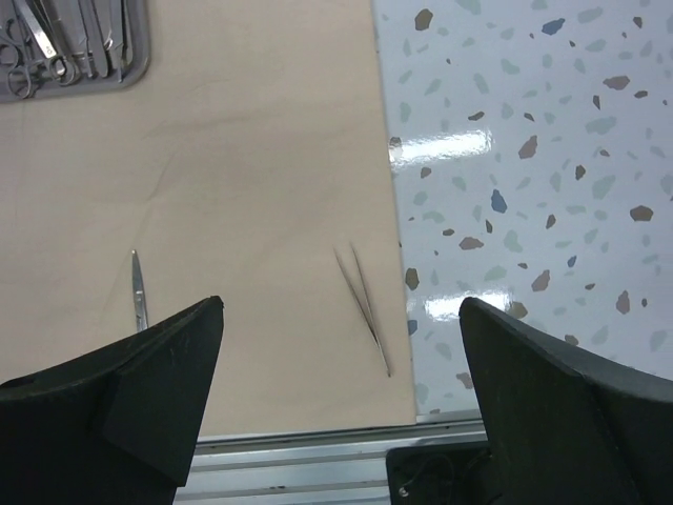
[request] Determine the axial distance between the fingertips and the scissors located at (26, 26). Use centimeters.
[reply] 33.1 cm
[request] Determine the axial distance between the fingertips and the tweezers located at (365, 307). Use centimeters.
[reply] 13.1 cm
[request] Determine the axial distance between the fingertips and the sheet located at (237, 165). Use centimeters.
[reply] 23.0 cm
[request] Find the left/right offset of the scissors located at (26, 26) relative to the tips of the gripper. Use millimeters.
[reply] Left: 298 mm
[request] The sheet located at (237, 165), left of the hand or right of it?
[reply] Left
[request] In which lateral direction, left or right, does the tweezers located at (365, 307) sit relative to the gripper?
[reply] Right
